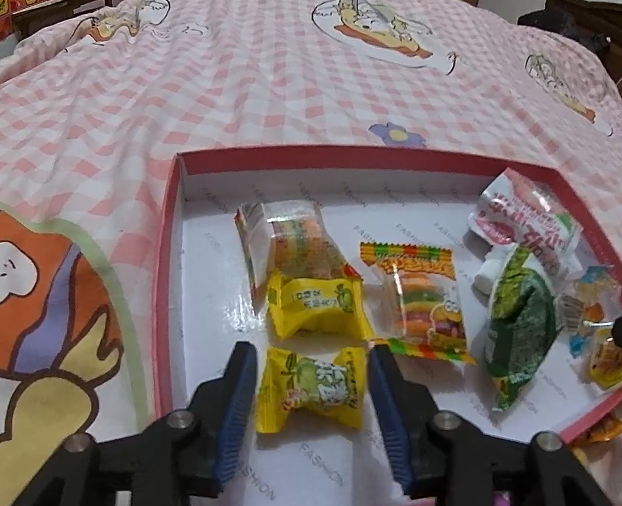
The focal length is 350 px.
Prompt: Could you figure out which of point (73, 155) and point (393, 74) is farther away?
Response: Farther: point (393, 74)

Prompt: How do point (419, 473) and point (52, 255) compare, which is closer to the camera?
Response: The closer one is point (419, 473).

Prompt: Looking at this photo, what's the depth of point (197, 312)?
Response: Its depth is about 146 millimeters.

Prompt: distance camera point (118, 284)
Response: 129 millimeters from the camera.

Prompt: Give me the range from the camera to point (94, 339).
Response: Roughly 126 millimeters from the viewpoint.

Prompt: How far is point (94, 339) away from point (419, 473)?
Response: That's roughly 132 millimeters.

